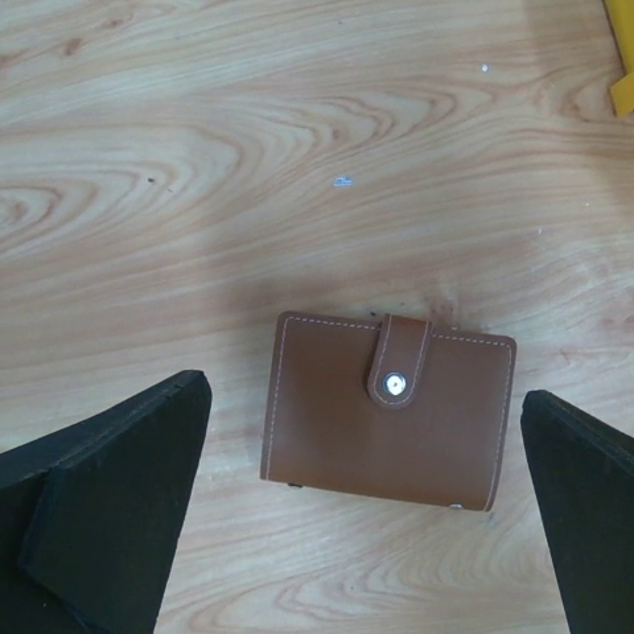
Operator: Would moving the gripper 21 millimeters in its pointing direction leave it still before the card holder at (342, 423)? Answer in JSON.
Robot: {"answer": true}
